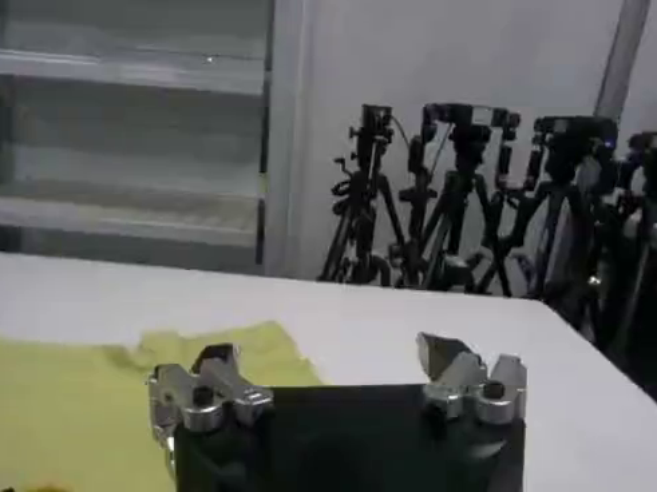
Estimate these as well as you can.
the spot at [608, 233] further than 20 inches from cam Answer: yes
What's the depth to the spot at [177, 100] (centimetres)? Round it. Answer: 137 centimetres
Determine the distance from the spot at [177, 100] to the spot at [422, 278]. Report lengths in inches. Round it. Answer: 36 inches
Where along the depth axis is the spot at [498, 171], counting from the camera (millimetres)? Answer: 1293 millimetres
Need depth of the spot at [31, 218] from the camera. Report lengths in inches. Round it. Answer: 43 inches
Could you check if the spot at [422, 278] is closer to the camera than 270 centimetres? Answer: yes
